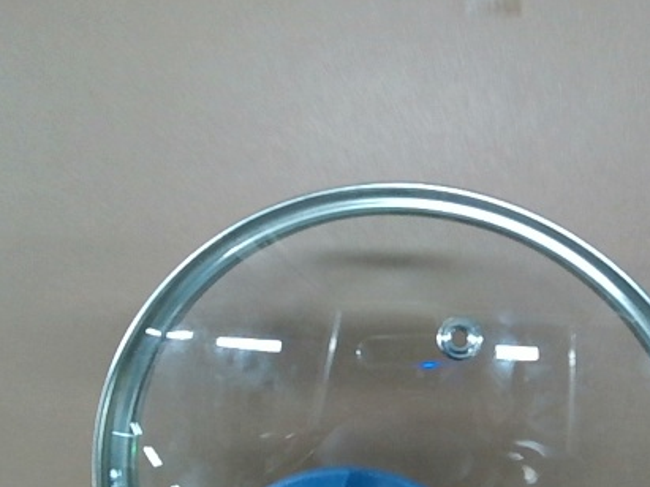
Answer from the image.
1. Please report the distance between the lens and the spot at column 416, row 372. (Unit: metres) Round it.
0.25
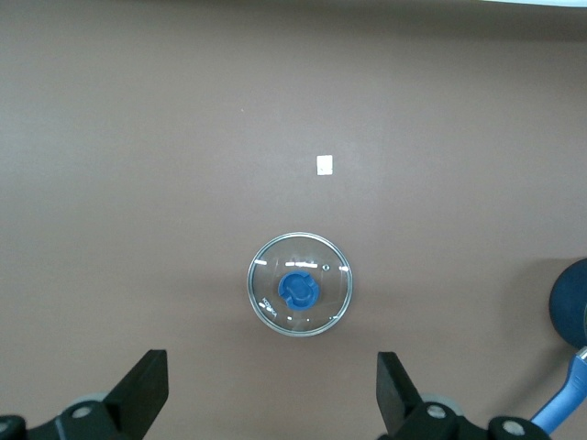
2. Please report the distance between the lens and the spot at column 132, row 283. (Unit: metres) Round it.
0.59
